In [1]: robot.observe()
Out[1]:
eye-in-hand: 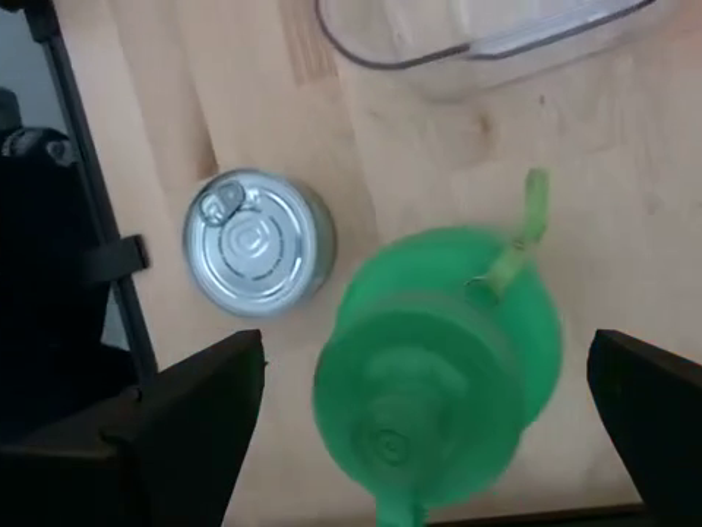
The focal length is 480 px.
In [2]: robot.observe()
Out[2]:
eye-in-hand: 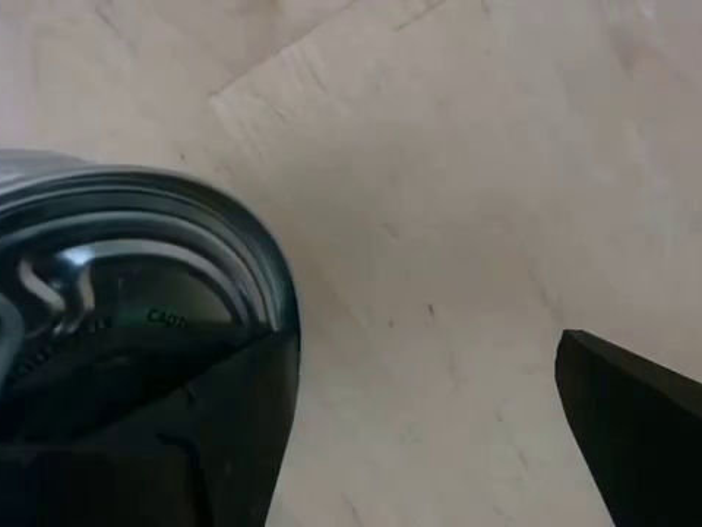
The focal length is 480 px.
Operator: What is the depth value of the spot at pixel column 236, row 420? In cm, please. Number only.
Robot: 7.2
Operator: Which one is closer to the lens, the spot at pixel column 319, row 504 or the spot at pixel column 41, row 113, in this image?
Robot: spot at pixel column 41, row 113
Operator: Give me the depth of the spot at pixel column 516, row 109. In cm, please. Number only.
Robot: 11.8
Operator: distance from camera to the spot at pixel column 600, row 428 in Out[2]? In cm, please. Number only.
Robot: 8.3
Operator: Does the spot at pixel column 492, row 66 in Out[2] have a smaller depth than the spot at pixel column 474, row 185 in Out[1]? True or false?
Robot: True
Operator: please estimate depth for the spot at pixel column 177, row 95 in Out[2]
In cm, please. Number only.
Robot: 11.1
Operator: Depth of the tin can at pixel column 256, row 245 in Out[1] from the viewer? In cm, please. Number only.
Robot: 26.2
